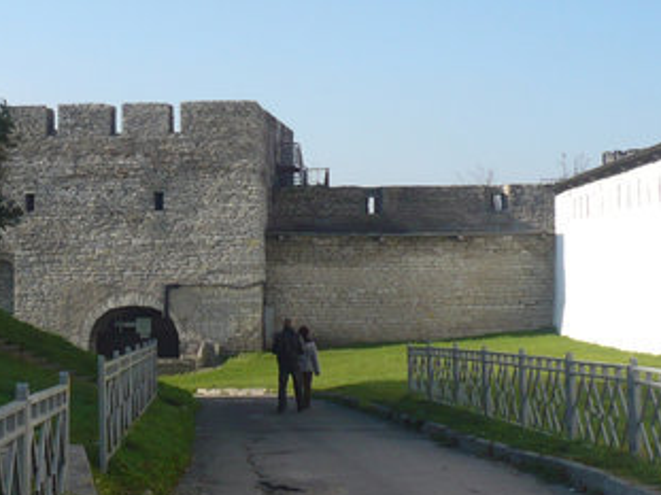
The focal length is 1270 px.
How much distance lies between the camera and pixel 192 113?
38.1 m

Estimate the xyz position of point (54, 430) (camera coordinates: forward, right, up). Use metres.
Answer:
(7.58, -1.67, -1.11)

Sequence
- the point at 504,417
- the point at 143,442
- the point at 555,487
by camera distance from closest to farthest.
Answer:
the point at 555,487, the point at 143,442, the point at 504,417

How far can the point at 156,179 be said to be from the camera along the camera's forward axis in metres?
38.2

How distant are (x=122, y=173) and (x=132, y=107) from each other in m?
2.04

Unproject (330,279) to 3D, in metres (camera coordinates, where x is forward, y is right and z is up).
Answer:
(39.03, -0.02, -0.97)

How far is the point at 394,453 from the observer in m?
14.4

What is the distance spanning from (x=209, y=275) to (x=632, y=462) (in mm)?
27561

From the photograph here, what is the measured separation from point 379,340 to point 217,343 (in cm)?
502

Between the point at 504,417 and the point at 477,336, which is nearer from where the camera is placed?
the point at 504,417

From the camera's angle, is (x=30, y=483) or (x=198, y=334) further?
(x=198, y=334)

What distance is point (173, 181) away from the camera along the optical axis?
38.1 meters

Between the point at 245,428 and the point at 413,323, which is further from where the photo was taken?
the point at 413,323

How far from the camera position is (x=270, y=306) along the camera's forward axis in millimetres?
38947

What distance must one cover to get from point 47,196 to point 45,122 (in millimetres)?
2302

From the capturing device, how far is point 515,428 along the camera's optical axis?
15.2m

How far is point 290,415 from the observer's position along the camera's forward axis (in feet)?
69.4

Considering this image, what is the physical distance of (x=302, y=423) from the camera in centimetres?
1923

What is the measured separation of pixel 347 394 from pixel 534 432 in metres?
10.9

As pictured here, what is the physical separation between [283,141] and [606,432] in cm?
3309

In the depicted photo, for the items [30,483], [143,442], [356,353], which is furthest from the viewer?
[356,353]

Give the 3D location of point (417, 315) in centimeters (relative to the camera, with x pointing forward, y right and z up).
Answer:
(3904, 261, -206)

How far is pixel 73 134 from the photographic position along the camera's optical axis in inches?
1504
